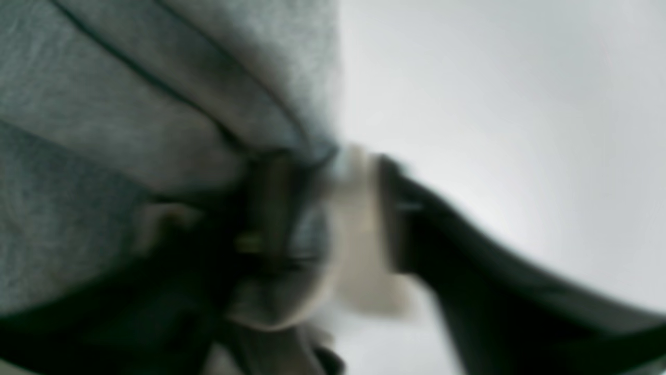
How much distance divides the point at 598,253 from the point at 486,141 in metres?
0.061

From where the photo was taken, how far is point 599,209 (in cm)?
10.9

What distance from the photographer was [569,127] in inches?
4.28

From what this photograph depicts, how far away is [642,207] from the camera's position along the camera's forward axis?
0.107 meters

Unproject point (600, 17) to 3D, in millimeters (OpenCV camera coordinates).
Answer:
(100, -64, 105)

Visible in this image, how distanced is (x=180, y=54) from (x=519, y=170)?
12.9 cm

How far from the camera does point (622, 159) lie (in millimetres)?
107

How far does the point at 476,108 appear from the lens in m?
0.112

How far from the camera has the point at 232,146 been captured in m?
0.098

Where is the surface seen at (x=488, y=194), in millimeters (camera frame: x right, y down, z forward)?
(62, 3, 113)

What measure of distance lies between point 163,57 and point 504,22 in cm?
12.4

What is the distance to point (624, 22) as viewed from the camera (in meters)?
0.104

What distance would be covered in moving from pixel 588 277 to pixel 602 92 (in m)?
0.072

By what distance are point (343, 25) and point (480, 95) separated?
0.197 feet

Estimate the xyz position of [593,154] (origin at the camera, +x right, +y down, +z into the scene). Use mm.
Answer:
(100, -13, 108)

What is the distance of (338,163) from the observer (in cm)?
10.6

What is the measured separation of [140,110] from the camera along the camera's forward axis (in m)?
0.092

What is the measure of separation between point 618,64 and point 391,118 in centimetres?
8.7
